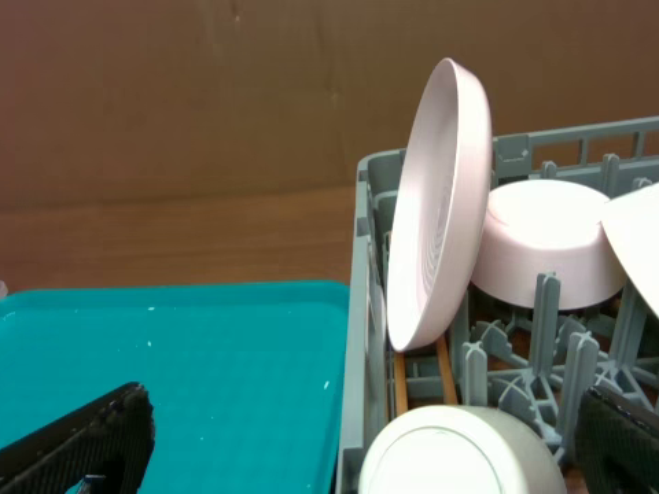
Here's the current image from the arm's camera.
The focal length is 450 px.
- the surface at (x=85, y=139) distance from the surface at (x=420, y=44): 503 mm
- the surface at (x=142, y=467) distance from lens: 95 mm
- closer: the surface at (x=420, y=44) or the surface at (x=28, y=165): the surface at (x=420, y=44)
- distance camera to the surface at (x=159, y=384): 358 mm
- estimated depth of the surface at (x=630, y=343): 258 mm
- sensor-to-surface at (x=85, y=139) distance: 685 mm
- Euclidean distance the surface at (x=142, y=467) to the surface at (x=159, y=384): 286 mm
